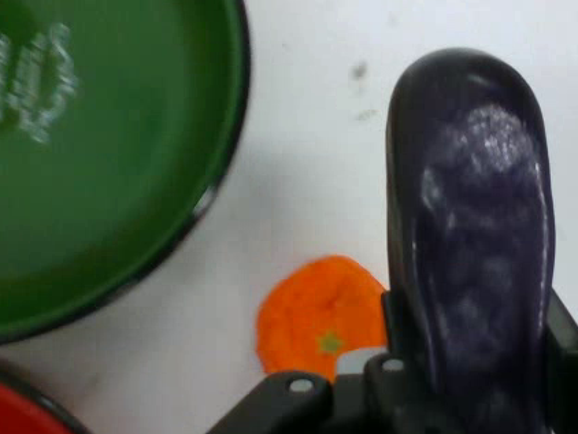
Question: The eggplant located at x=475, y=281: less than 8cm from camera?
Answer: No.

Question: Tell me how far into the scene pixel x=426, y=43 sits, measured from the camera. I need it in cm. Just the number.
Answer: 36.2

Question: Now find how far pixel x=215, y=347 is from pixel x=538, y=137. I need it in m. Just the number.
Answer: 0.200

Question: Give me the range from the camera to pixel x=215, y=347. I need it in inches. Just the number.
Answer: 13.4

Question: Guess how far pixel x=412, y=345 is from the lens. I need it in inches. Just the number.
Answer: 6.7

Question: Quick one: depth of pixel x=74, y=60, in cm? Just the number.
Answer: 36.5

